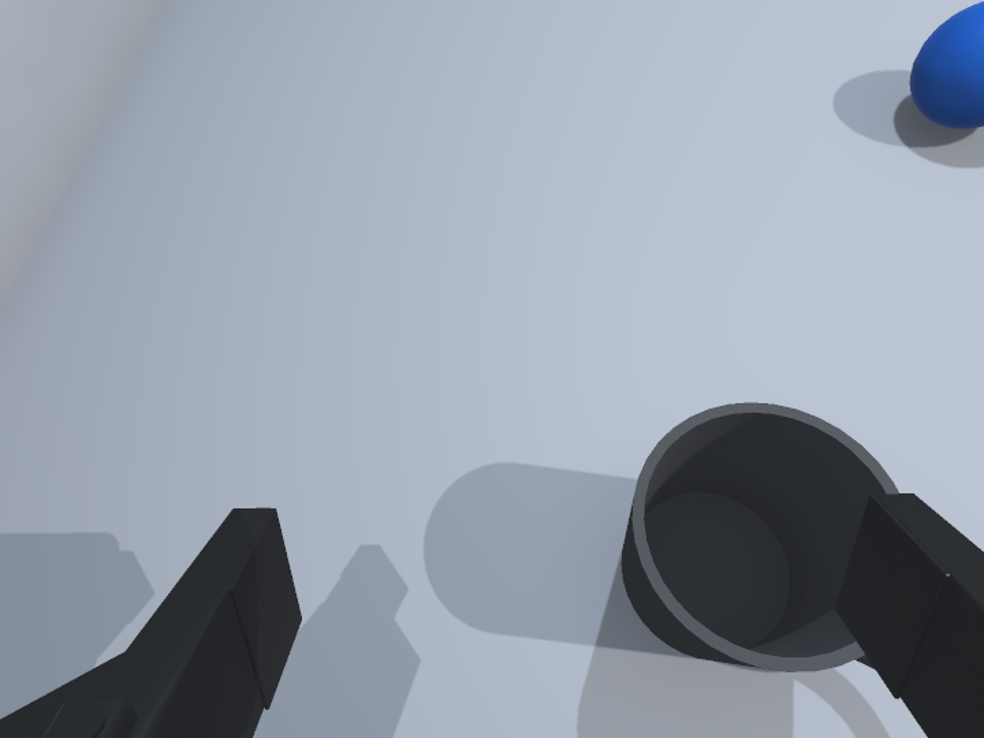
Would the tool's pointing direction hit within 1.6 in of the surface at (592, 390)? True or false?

False.

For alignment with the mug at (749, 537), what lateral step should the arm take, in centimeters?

right: 9.1

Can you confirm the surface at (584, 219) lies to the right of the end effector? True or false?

True.

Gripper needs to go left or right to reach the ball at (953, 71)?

right

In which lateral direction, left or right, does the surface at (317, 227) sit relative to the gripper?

left

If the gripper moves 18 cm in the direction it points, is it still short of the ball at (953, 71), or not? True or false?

True.

